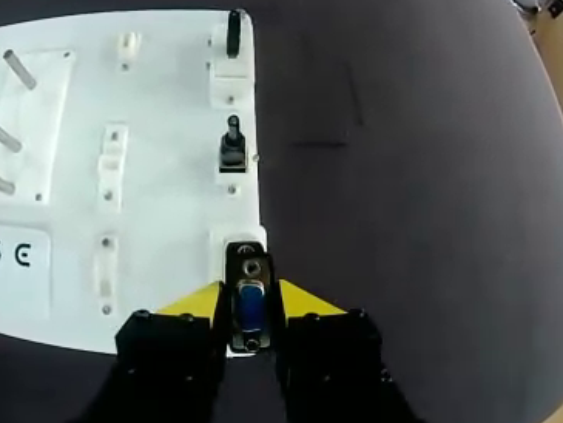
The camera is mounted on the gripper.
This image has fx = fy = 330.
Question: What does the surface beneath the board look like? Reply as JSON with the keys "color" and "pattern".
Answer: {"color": "dark grey", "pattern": "mostly plain with a few dark marks"}

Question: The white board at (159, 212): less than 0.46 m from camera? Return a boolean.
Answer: true

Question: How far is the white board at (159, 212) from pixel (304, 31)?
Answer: 0.188 m

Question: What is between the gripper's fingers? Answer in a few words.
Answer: A black connector with a blue center

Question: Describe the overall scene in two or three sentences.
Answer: A white board with several small parts mounted on it lies on a dark surface, seen from above. White holders, metal pegs and black connectors are fixed to the board. At the bottom, a black gripper with yellow fingertips is closed around a connector with a blue middle at the board's edge.

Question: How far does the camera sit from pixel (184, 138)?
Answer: 0.201 m

